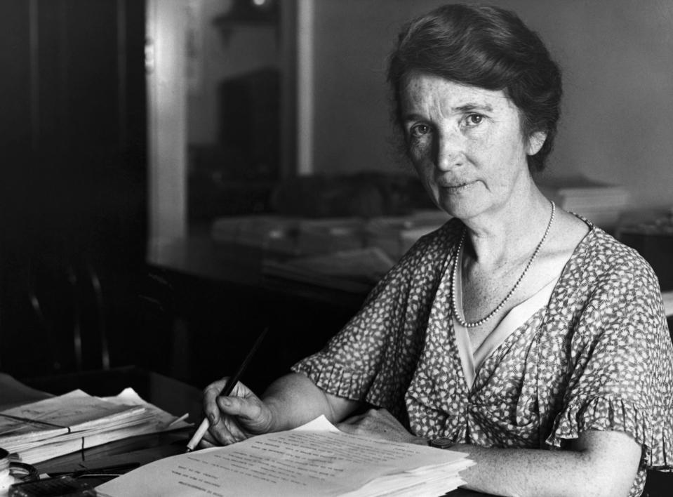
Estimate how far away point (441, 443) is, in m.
1.173
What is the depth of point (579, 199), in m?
1.796
